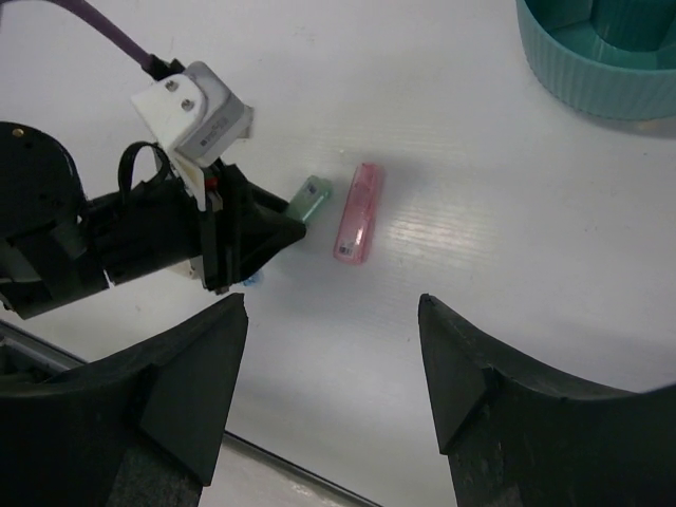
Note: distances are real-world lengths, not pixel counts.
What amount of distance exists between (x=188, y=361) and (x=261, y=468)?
1.085 feet

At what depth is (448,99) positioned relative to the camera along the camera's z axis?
0.32 meters

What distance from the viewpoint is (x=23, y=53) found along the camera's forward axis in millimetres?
575

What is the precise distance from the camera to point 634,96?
217mm

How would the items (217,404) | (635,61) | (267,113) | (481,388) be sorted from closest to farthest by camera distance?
(481,388) < (217,404) < (635,61) < (267,113)

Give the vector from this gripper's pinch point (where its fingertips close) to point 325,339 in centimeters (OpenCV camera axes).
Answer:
(-1.3, 5.7, 20.8)

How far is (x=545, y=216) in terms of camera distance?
29.0 centimetres

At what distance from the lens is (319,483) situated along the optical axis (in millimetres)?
352

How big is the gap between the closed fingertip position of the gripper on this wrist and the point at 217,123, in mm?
120

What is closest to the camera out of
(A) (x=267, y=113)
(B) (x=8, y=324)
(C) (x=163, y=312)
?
(A) (x=267, y=113)

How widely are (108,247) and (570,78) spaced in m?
0.28

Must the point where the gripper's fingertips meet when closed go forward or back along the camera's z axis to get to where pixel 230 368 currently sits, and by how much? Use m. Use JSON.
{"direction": "back", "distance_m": 0.021}

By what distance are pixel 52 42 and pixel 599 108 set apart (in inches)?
25.70

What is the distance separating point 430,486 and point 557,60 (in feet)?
0.99

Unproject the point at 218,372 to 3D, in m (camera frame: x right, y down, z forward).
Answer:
(-0.036, 0.034, 0.116)

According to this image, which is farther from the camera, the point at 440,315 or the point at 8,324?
the point at 8,324

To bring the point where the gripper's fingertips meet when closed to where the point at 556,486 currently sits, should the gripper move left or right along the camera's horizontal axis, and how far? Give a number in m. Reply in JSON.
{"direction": "right", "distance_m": 0.035}

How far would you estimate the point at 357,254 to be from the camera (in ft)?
1.12

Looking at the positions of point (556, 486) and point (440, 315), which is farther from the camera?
point (440, 315)

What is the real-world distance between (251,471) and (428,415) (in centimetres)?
17.9

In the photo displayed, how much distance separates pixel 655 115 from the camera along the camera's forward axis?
0.24 metres

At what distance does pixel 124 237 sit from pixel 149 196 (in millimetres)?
28

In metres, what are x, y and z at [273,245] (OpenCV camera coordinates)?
(-0.061, -0.004, 0.340)

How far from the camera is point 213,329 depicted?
11.3 centimetres

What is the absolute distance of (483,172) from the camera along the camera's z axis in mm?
310

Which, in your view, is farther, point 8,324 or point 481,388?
point 8,324

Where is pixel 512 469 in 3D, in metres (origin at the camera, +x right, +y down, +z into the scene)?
(0.026, 0.035, 0.065)
